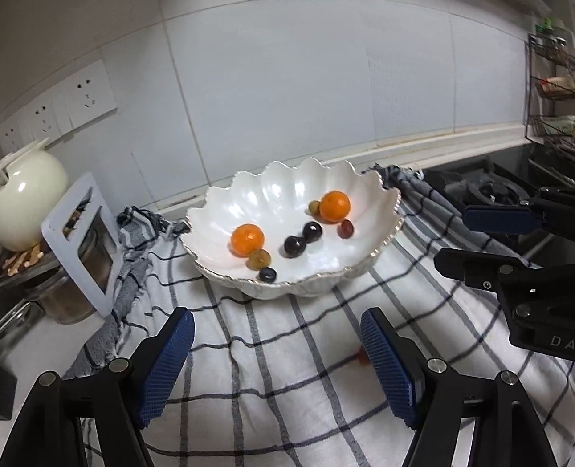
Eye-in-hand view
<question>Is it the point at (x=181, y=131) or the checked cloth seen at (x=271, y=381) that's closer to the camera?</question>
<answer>The checked cloth seen at (x=271, y=381)</answer>
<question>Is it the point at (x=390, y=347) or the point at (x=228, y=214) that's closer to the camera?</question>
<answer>The point at (x=390, y=347)</answer>
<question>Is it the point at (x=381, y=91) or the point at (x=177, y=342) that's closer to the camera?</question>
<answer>The point at (x=177, y=342)</answer>
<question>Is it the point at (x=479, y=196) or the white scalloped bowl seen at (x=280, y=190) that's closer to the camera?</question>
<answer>The point at (x=479, y=196)</answer>
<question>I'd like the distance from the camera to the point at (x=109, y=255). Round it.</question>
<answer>Approximately 15 inches</answer>
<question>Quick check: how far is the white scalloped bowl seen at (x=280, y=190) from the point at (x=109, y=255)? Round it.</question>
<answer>Approximately 12 inches</answer>
